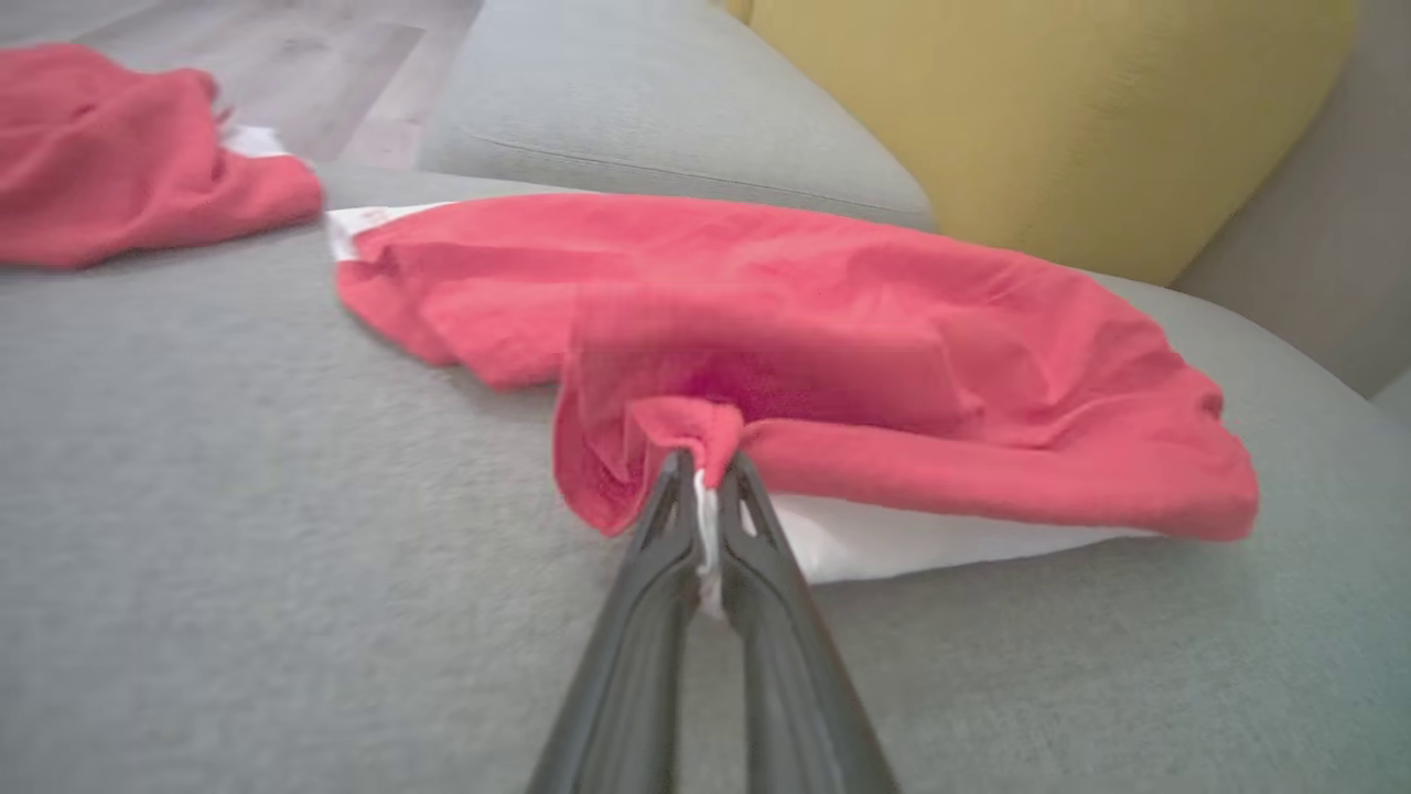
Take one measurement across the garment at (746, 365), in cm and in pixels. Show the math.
Real span ≈ 30.5 cm
Opposite edges: (427, 362), (1197, 370)
Span in pixels = √((1197 − 427)² + (370 − 362)²) = 770 px
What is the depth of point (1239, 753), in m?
0.16
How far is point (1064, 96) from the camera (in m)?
0.53
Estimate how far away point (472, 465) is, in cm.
16.6
